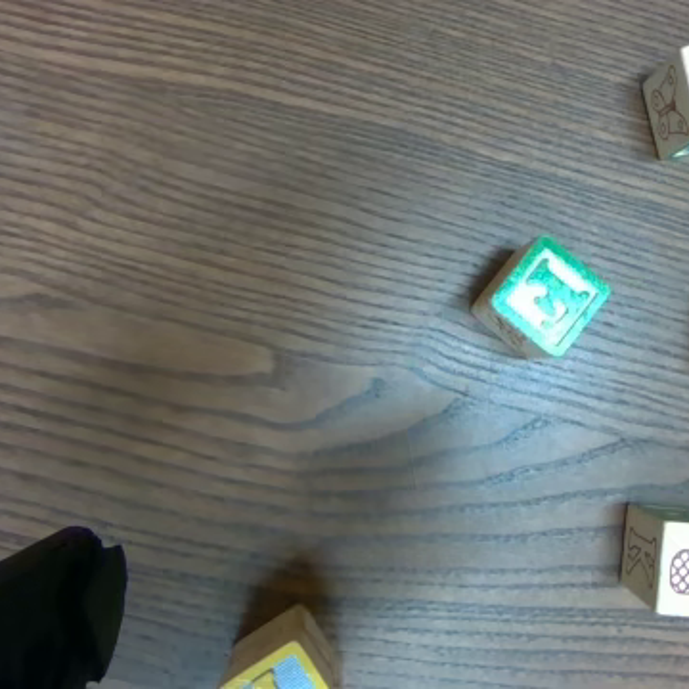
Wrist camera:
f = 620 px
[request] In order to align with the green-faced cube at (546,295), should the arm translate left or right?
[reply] right
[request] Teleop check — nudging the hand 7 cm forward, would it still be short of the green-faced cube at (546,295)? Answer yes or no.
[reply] yes
